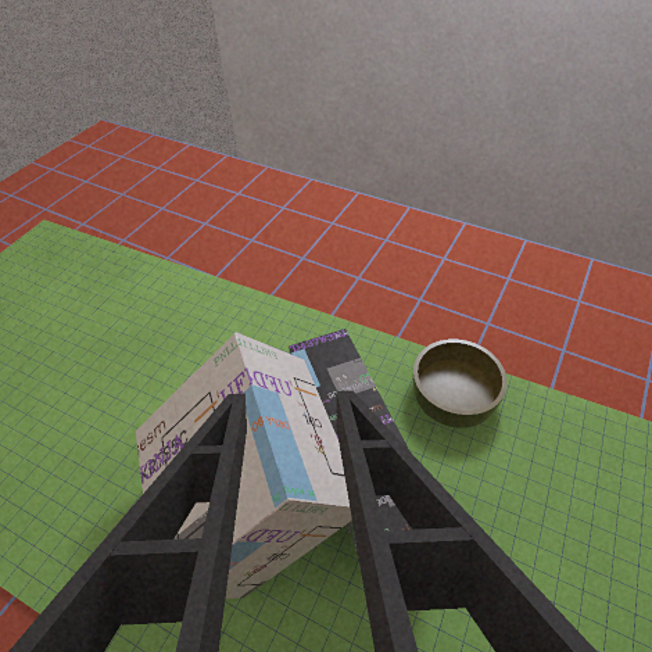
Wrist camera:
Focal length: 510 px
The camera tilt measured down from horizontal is 50°.
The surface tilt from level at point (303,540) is 90°.
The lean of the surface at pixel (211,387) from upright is 50°.
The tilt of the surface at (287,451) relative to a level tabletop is 50°.
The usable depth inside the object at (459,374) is 0.6 inches.
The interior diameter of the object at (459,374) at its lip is 1.9 inches.
